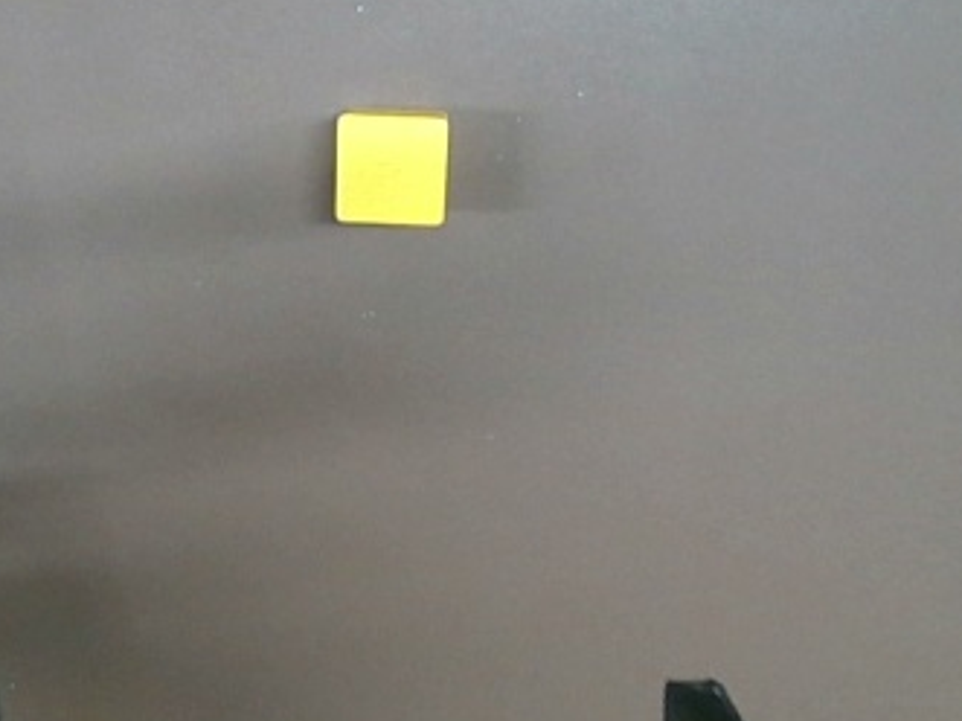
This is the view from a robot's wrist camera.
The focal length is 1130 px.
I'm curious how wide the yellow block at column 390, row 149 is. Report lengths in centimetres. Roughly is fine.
It measures about 5 cm.

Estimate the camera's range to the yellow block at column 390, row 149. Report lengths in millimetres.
Depth: 516 mm.

